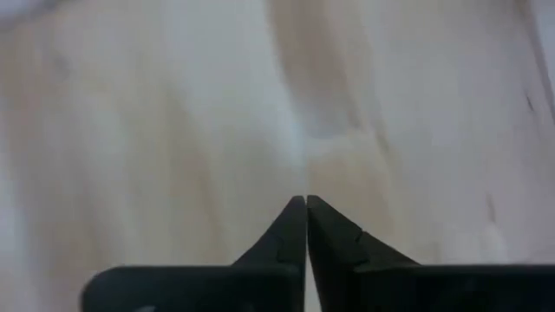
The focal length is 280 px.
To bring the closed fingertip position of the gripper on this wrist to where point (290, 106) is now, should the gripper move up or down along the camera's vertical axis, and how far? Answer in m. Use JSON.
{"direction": "up", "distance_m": 0.044}

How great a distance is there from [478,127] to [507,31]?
5.3 cm

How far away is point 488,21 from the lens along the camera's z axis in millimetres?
145

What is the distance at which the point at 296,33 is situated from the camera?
137mm

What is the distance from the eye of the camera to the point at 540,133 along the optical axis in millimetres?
148

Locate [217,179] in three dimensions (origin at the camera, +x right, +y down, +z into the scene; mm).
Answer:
(-28, 10, 132)

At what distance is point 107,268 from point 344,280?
118mm

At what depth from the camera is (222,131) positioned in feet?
0.436

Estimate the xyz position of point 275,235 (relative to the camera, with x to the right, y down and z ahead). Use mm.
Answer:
(-1, 20, 72)

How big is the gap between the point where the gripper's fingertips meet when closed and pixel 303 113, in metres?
0.049

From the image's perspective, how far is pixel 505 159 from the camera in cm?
14.6

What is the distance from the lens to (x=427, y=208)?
0.467 feet

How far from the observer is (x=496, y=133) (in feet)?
0.477

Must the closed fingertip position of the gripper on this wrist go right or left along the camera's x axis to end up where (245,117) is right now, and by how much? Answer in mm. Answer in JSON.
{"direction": "left", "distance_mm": 26}

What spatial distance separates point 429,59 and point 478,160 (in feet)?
0.191

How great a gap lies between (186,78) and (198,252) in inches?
3.24

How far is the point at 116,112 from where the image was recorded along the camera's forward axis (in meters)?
0.130

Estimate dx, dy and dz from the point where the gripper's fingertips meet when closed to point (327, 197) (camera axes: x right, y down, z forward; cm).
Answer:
(1.4, 0.1, 2.9)

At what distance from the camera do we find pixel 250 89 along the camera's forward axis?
135mm

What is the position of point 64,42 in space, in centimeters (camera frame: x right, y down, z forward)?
(-9.9, -5.4, 12.9)

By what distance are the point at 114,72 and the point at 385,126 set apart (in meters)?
0.133

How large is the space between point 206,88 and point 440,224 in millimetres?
135
